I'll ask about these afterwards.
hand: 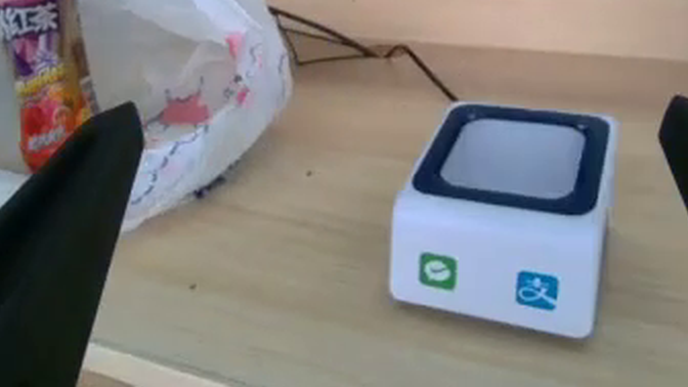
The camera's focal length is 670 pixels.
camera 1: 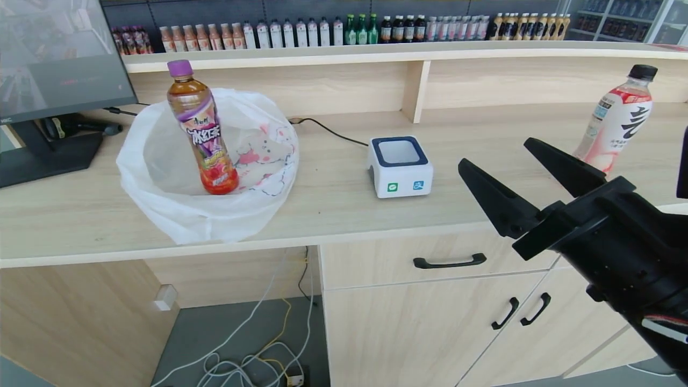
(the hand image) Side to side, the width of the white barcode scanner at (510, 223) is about 4 inches.
